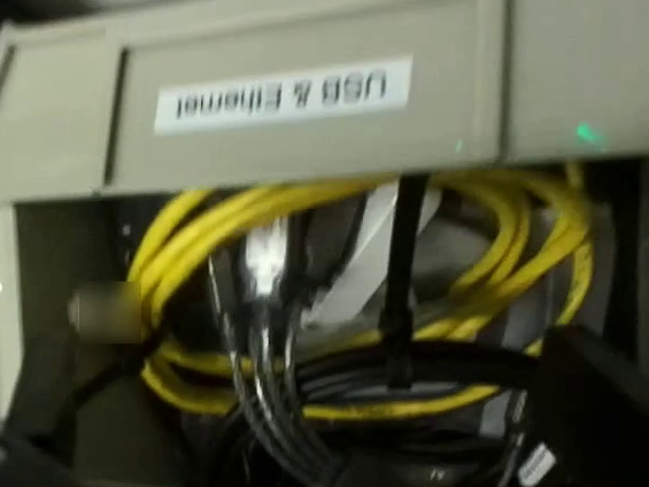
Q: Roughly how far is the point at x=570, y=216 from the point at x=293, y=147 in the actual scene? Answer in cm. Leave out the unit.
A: 10.6
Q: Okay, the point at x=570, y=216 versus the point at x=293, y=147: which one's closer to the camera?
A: point at x=293, y=147
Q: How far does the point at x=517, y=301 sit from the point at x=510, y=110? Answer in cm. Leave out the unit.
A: 11.7
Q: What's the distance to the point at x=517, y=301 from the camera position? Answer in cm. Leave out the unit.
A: 32.8
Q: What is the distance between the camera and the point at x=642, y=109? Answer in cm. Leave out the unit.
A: 22.1
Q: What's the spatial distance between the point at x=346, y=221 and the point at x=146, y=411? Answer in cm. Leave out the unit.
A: 12.4
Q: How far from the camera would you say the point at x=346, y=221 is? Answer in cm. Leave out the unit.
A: 31.9
